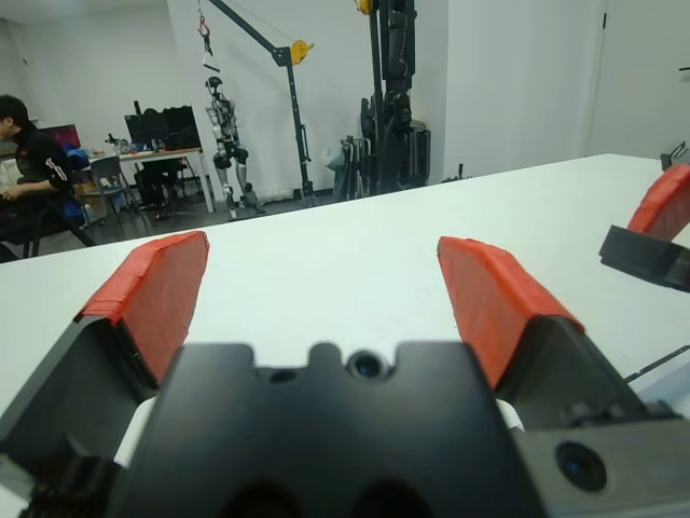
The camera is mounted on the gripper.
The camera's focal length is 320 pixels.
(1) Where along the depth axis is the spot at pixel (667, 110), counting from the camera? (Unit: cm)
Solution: 213.6cm.
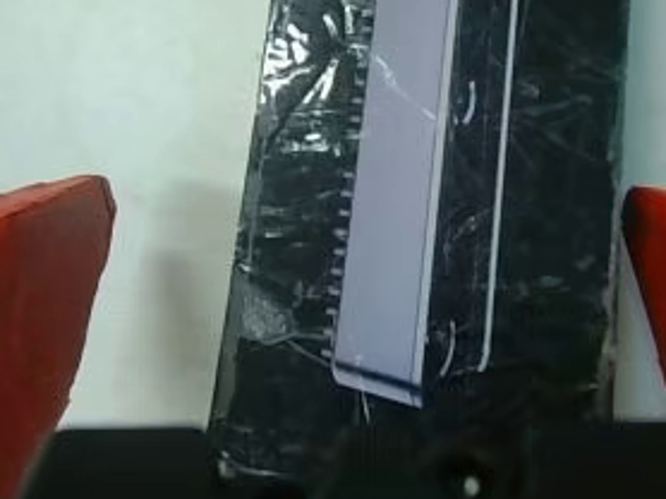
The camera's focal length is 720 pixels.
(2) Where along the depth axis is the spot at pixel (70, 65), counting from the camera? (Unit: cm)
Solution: 14.7cm.
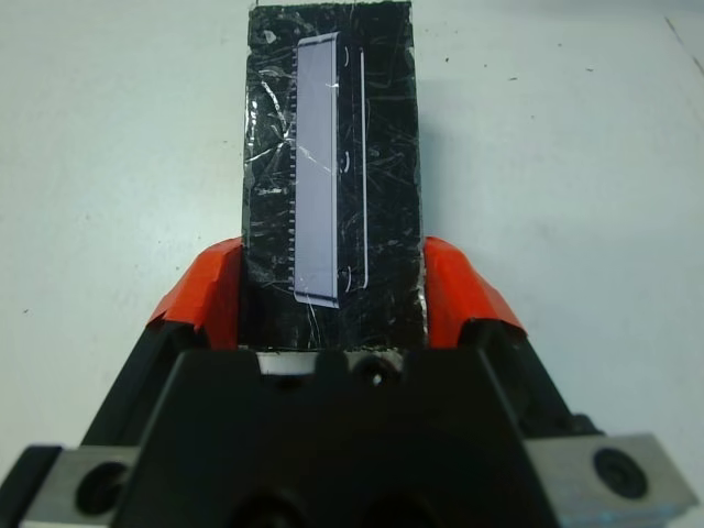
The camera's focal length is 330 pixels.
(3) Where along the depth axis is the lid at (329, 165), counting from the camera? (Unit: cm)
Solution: 11.0cm.
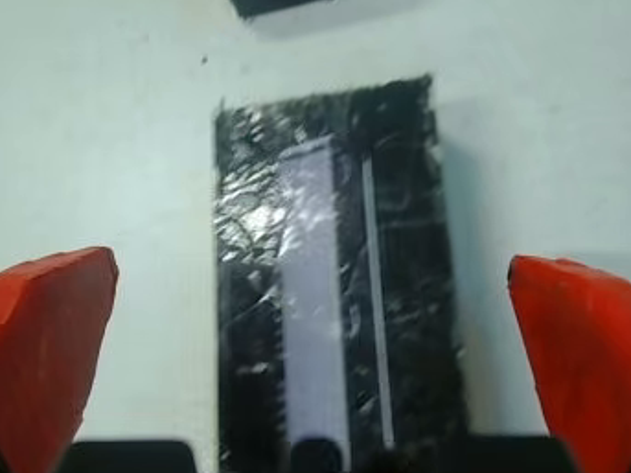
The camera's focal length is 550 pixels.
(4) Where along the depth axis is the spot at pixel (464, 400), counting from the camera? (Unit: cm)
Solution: 11.4cm.
